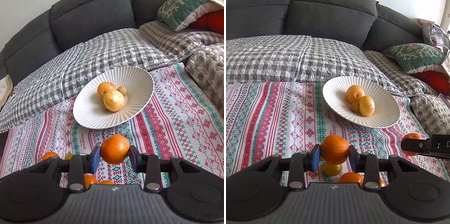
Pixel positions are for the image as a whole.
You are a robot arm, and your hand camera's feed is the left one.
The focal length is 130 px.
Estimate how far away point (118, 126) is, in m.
0.283
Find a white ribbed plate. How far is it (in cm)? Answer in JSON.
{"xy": [133, 78], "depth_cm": 33.1}
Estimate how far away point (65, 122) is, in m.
0.344
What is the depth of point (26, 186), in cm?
4.8
